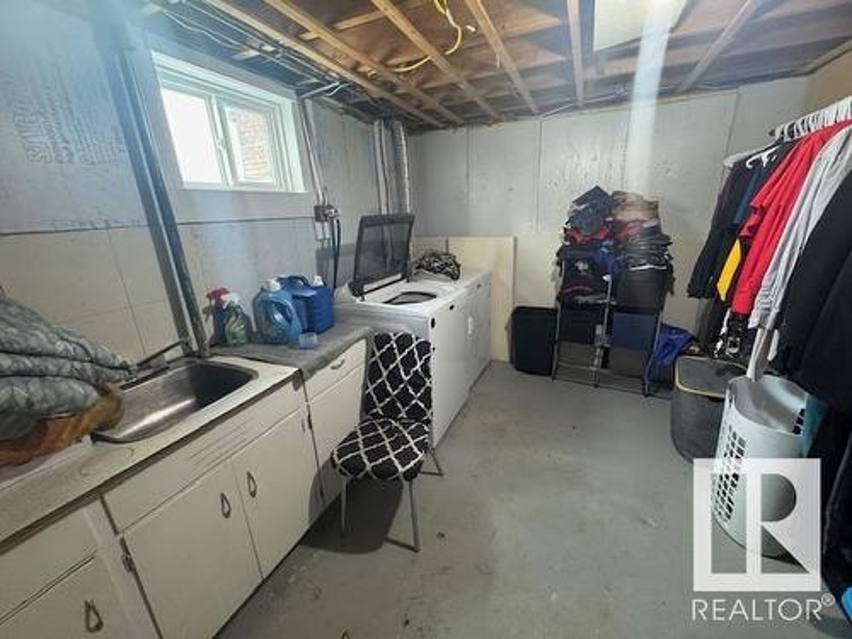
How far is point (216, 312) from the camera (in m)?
1.68
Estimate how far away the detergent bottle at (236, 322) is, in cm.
168.3
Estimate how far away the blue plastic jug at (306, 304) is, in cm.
184.7
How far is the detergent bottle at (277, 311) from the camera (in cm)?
170.9
